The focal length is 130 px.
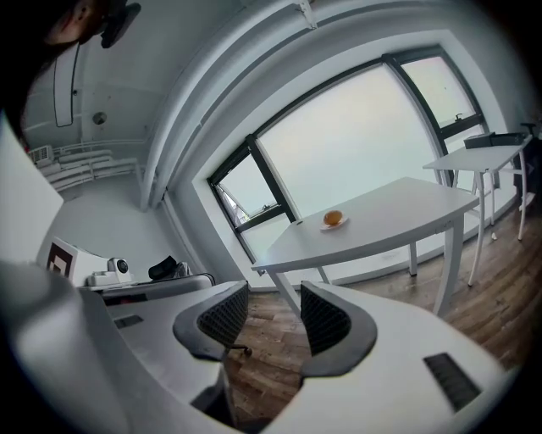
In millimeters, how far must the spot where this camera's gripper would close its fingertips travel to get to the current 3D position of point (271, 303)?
1530

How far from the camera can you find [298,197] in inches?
52.77

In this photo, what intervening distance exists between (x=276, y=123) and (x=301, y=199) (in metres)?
0.85

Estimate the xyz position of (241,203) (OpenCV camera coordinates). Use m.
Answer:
(-0.456, -0.198, 1.881)

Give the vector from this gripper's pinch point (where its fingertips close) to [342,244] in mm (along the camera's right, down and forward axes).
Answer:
(236, 39, 274)

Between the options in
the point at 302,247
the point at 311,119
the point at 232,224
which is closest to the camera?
the point at 302,247

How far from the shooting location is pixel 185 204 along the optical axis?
1799 millimetres

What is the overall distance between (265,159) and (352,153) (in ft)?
2.78

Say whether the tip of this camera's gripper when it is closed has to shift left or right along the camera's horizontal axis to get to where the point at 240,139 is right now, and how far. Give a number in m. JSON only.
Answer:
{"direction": "left", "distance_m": 0.334}

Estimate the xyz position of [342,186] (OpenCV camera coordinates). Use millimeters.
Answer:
(667, -286, 1108)

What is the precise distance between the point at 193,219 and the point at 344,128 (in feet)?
7.27

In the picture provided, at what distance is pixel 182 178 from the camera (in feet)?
5.34

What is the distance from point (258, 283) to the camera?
1.70 m

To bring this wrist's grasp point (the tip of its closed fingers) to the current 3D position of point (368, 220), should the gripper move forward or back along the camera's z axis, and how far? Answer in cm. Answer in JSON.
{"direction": "forward", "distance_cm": 31.0}

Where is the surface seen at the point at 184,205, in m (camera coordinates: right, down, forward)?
(-1.415, -0.172, 1.818)

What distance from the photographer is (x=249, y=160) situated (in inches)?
57.20

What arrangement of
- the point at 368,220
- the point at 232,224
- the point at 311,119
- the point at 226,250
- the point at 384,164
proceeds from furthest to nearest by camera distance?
the point at 232,224
the point at 226,250
the point at 311,119
the point at 384,164
the point at 368,220

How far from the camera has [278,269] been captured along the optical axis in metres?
0.52

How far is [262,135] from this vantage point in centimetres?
126.8

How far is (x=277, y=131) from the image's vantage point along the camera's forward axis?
119.7cm

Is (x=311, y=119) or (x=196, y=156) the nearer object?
(x=311, y=119)

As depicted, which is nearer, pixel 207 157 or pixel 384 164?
pixel 384 164

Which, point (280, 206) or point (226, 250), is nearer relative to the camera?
point (280, 206)

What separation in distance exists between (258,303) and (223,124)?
2.02 metres

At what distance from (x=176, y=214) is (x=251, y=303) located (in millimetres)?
1741

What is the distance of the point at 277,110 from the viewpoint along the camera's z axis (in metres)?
1.03

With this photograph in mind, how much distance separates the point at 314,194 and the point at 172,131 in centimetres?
154.1
